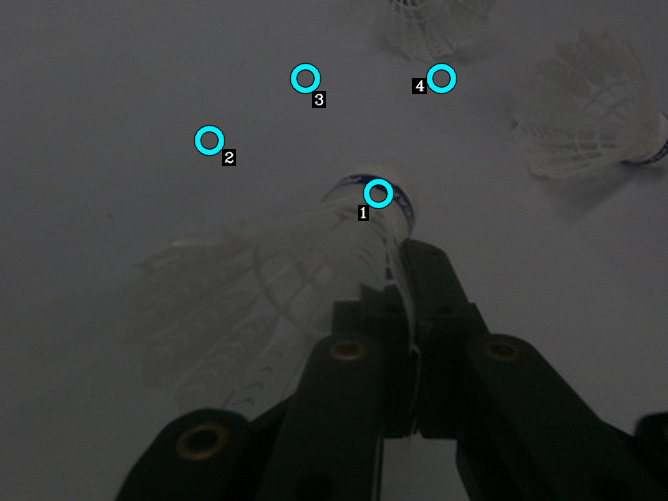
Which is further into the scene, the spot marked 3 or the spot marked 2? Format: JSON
{"estimate": "spot marked 3"}
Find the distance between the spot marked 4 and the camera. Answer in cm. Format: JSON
{"estimate_cm": 24.3}
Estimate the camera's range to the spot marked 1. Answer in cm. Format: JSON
{"estimate_cm": 11.7}
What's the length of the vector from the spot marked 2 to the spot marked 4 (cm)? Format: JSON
{"estimate_cm": 13.1}
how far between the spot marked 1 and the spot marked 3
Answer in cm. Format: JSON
{"estimate_cm": 12.8}
